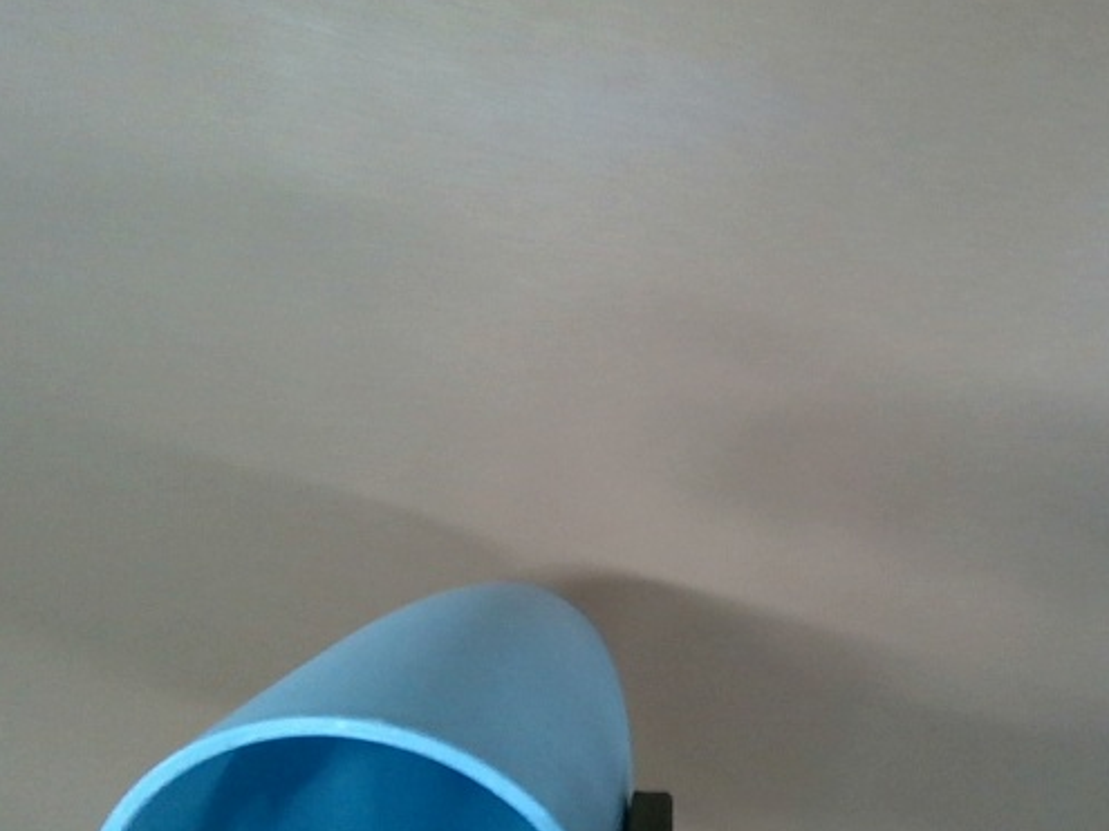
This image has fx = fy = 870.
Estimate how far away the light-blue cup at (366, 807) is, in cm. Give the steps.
Physical size: about 7.2 cm
Endpoints: (133, 788), (622, 829)
Size in pixels = sqrt((622 - 133)^2 + (829 - 788)^2) = 491 px
Distance = focal length * physical size / size in pixels = 870 * 7.2 / 491 = 12.8 cm
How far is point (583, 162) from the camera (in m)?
0.22
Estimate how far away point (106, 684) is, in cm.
27.9
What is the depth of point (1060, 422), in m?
0.22
